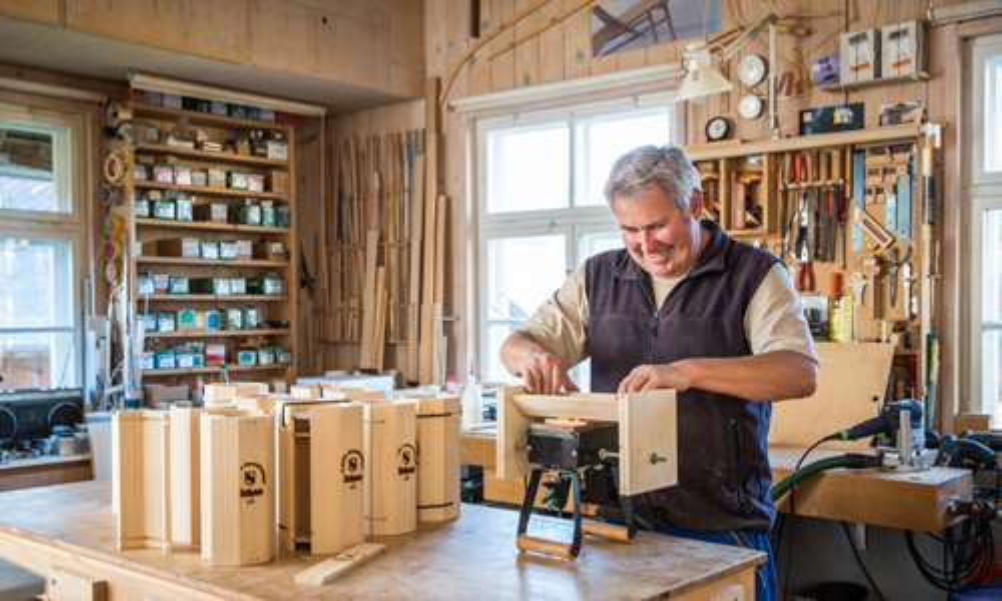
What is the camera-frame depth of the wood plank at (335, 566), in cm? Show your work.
Opposite edges: (300, 583), (382, 543)
Real size across the line of sight ≈ 17.8 cm
Apparent size = sqrt((382 - 300)^2 + (583 - 543)^2) = 91 px
Focal length ≈ 870 px
Depth = focal length * real size / apparent size = 870 * 17.8 / 91 = 170.2 cm
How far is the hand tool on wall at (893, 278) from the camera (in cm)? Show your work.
Opposite edges: (896, 247), (893, 306)
Real size across the line of sight ≈ 29.4 cm
Apparent size = sqrt((896 - 893)^2 + (306 - 247)^2) = 59 px
Depth = focal length * real size / apparent size = 870 * 29.4 / 59 = 433.5 cm
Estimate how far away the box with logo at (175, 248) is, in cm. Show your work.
Opposite edges: (155, 246), (199, 247)
Real size across the line of sight ≈ 29.9 cm
Apparent size = sqrt((199 - 155)^2 + (247 - 246)^2) = 44 px
Depth = focal length * real size / apparent size = 870 * 29.9 / 44 = 591.2 cm
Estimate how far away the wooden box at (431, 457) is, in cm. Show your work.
Opposite edges: (431, 394), (437, 521)
Real size across the line of sight ≈ 30.5 cm
Apparent size = sqrt((437 - 431)^2 + (521 - 394)^2) = 127 px
Depth = focal length * real size / apparent size = 870 * 30.5 / 127 = 208.9 cm
